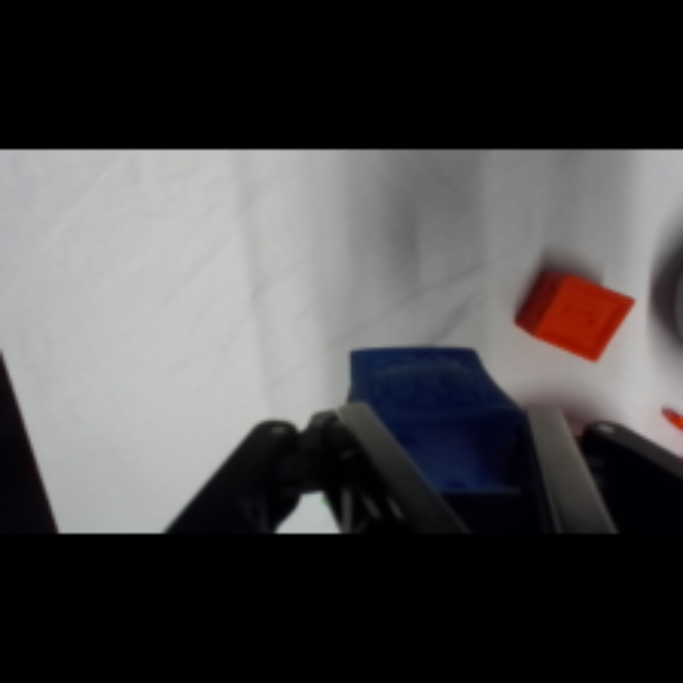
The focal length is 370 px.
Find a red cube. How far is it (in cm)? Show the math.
Location: (574, 312)
Endpoints: (557, 344), (589, 282)
Apparent size = sqrt((589 - 557)^2 + (344 - 282)^2) = 70 px
Physical size ≈ 5.3 cm
Distance = focal length * physical size / apparent size = 370 * 5.3 / 70 = 28.0 cm
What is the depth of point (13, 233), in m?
0.395
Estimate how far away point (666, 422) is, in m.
0.350
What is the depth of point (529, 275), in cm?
33.7
